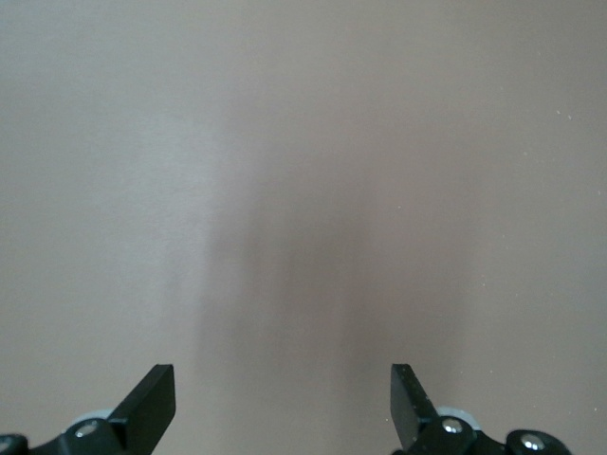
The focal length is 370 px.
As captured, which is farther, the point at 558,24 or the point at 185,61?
the point at 558,24

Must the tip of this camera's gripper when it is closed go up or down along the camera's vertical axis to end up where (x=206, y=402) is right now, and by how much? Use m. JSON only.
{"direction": "down", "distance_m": 0.091}

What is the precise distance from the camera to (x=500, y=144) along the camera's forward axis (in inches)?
15.02

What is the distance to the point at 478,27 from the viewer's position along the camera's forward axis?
372mm

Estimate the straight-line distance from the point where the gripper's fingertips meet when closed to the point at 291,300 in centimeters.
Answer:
17.6

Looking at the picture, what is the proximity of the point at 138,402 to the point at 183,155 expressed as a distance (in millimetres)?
237

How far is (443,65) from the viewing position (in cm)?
36.5

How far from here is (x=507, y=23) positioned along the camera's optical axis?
0.379m

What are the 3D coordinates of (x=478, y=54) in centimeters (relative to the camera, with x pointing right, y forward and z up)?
(17.6, 37.3, 18.2)

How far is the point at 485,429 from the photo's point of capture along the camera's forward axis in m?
0.387

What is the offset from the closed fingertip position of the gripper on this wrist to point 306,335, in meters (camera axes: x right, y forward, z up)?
(0.011, 0.180, -0.035)

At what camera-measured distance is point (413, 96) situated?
1.180 ft

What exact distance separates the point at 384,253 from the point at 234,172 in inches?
6.34

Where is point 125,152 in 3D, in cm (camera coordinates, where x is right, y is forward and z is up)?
(-15.2, 30.8, 6.7)

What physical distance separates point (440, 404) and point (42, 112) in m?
0.453

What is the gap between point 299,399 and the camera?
0.345 m

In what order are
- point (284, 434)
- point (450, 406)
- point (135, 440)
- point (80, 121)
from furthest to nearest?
point (450, 406)
point (284, 434)
point (80, 121)
point (135, 440)

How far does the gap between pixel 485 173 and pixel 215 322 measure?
0.305m

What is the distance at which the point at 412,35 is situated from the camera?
35.7 cm

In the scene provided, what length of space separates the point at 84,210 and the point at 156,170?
0.218 ft

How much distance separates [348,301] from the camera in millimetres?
352

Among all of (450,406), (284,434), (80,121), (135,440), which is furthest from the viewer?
(450,406)

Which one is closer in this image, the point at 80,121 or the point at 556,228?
the point at 80,121

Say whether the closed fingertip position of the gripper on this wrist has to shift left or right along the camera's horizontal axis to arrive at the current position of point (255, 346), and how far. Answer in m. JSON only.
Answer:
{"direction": "left", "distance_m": 0.036}

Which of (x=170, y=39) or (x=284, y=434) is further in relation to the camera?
(x=284, y=434)

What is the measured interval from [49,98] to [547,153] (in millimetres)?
479

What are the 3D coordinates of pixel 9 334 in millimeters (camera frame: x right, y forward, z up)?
(-239, 294, -83)
